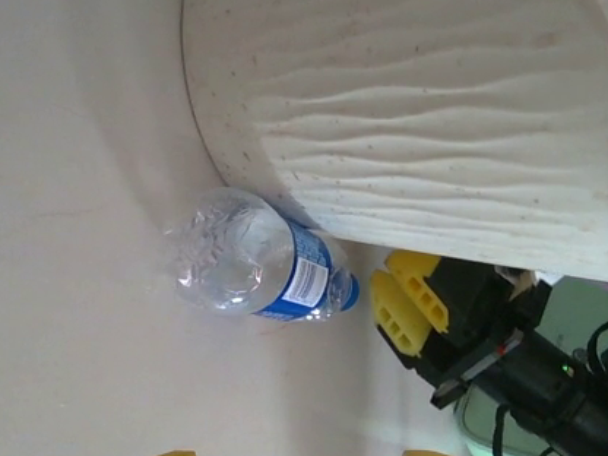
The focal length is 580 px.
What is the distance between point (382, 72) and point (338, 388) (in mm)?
288

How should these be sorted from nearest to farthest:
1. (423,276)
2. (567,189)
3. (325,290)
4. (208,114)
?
(567,189) < (208,114) < (325,290) < (423,276)

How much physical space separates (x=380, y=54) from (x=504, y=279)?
186 mm

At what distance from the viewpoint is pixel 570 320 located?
26.19 inches

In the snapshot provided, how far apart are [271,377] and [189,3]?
0.762 ft

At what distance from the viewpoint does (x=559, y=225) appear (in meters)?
0.23

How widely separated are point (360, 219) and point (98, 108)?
0.14 meters

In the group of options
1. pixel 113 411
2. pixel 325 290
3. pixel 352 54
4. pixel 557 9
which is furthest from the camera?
pixel 325 290

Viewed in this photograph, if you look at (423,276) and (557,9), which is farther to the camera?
(423,276)

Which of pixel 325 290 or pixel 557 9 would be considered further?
pixel 325 290

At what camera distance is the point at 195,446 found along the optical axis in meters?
0.33

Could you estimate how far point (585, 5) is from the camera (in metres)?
0.18

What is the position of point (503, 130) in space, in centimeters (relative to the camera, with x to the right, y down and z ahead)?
(7.2, -3.5, 21.2)

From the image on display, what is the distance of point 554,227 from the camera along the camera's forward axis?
22.8 cm

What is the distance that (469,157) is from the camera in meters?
0.23

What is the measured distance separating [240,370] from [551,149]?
22.8 cm

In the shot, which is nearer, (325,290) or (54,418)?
(54,418)

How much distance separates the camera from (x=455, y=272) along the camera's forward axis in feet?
1.16

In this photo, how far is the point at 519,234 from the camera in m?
0.24

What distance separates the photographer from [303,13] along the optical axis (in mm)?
251

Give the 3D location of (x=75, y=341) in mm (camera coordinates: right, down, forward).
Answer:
(-106, 53, 261)

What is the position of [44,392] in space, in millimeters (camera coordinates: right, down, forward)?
(-116, 73, 249)

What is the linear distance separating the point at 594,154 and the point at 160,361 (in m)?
0.23
